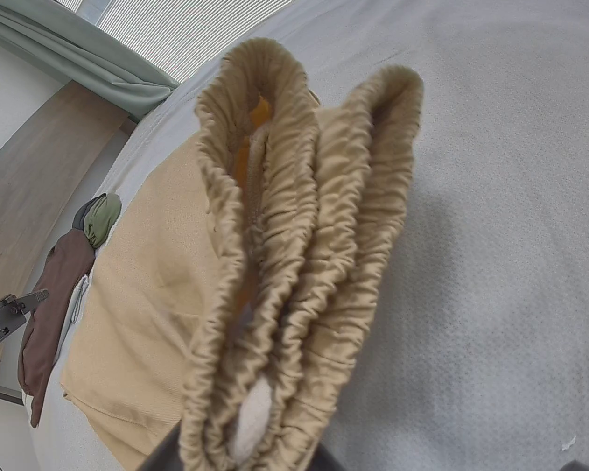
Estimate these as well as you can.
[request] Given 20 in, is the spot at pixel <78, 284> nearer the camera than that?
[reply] Yes.
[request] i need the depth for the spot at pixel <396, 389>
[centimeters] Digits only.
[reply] 6.3
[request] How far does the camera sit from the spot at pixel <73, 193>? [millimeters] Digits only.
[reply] 755
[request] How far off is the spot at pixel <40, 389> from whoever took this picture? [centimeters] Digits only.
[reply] 21.5
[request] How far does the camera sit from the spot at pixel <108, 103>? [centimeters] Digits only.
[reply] 98.2
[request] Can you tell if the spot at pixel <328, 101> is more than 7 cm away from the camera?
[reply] Yes.
